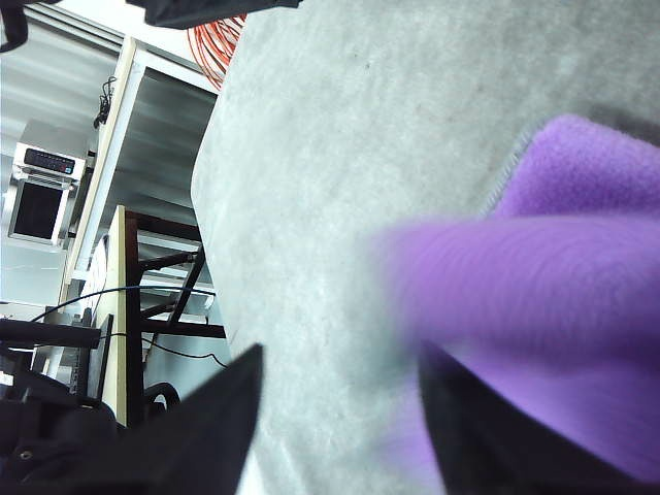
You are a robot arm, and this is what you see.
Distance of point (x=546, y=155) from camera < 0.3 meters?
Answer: Yes.
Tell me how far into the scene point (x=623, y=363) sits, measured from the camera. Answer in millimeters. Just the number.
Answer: 124
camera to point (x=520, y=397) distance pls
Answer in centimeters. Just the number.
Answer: 14.9
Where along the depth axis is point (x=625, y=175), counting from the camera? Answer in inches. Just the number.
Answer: 4.9
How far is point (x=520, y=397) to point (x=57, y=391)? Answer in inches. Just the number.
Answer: 12.9
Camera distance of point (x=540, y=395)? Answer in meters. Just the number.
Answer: 0.143
